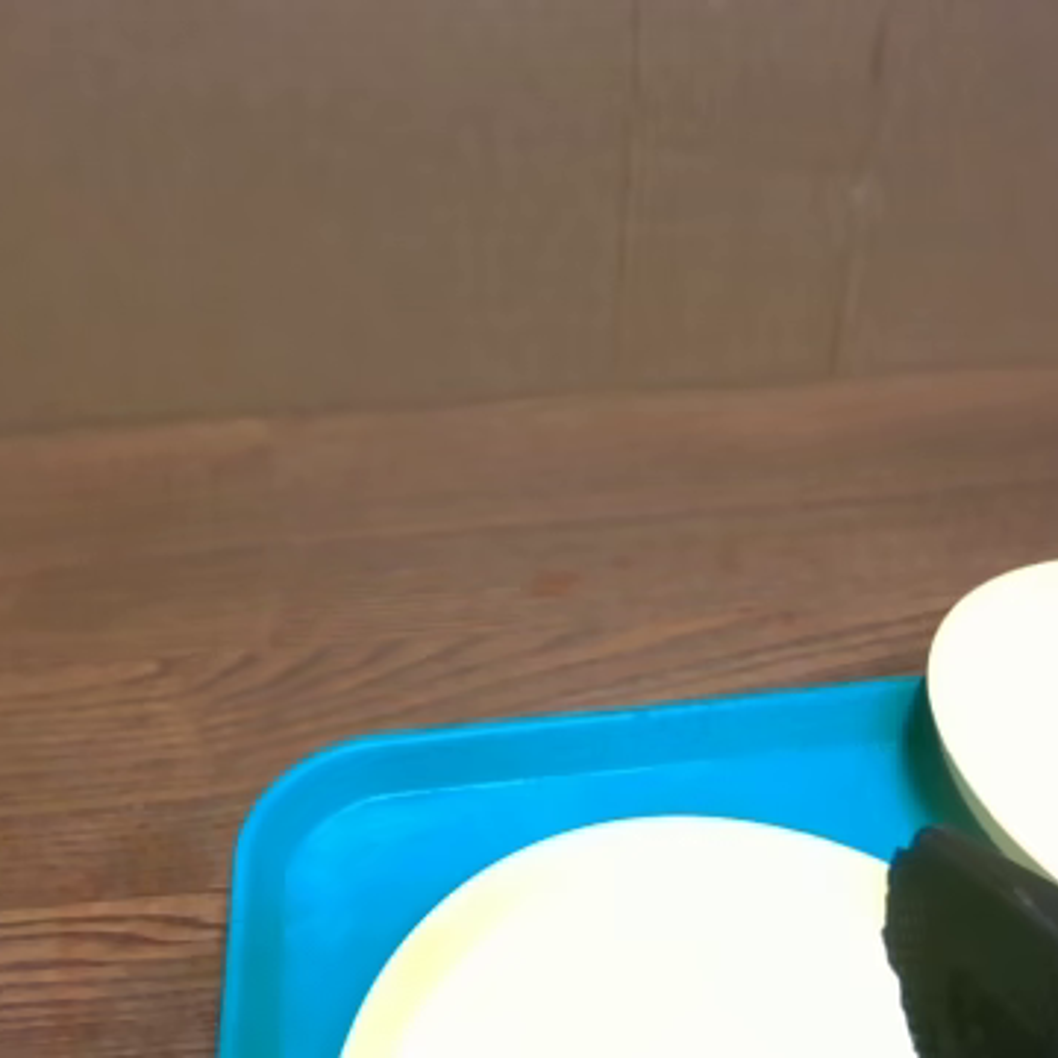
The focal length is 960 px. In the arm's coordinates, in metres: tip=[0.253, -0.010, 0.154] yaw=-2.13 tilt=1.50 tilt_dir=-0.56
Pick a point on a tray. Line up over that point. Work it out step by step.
Tray: pixel (456, 809)
Spot straight below the gripper: below the picture
Offset right in the picture ≈ 0.004 m
Offset up in the picture ≈ 0.164 m
Picture right, in the arm's axes = (cos(yaw), sin(yaw)) = (cos(-2.13), sin(-2.13)) = (-0.531, -0.848)
Picture up, in the arm's axes = (-sin(yaw), cos(yaw)) = (0.848, -0.531)
Move = offset right × picture right + offset up × picture up = 0.004 × (-0.531, -0.848) + 0.164 × (0.848, -0.531) = (0.137, -0.090) m
Target = tip + move = (0.253, -0.010) + (0.137, -0.090) = (0.390, -0.100) m
Length of the move = √(0.137² + (-0.090)²) = 0.164 m
Lined up already (within 0.02 m)? 0.164 ≥ 0.02, so no
